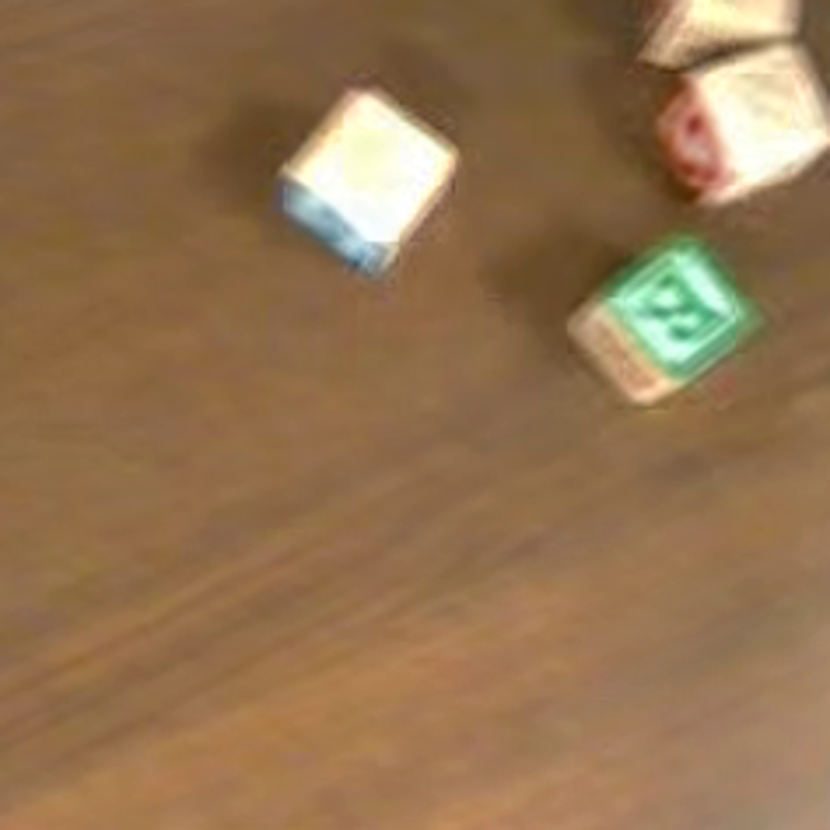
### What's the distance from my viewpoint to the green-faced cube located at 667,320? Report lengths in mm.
296 mm, roughly.

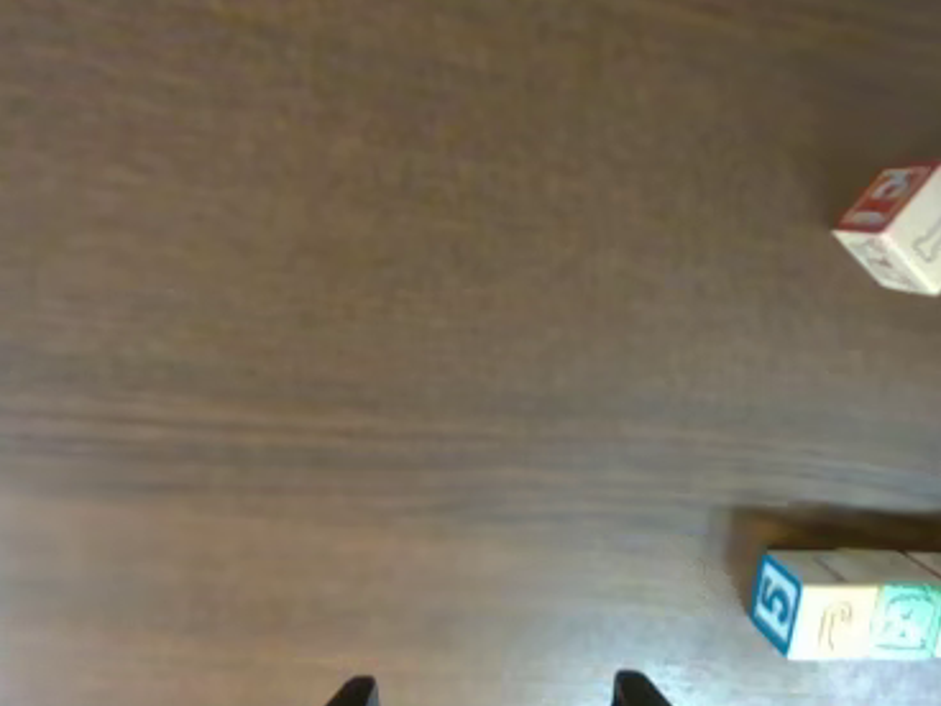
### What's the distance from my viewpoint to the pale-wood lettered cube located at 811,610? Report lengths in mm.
289 mm, roughly.

